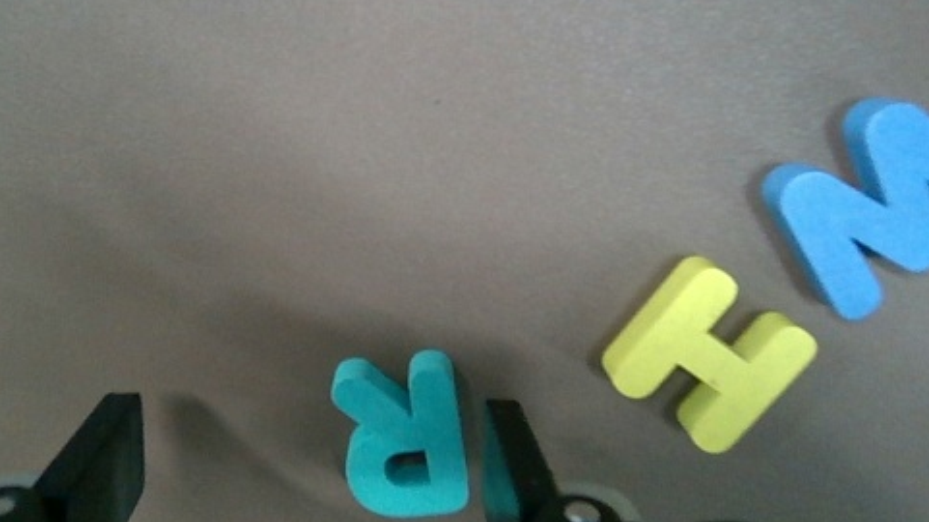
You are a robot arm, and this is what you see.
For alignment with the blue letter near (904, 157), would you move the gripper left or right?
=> right
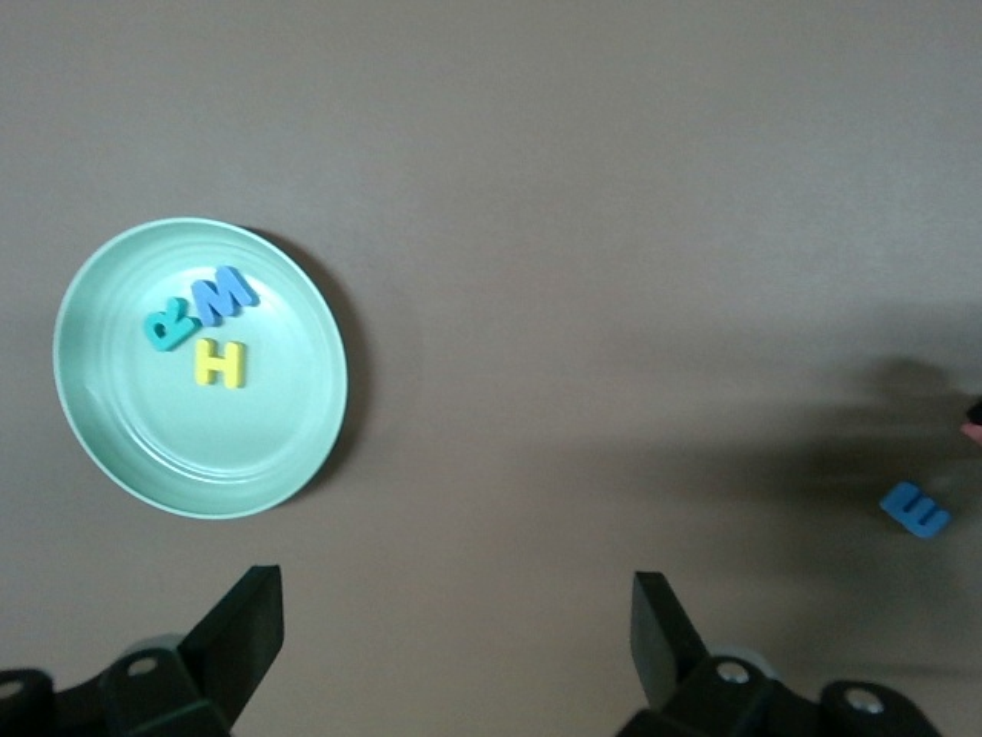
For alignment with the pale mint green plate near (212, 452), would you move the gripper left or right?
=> left
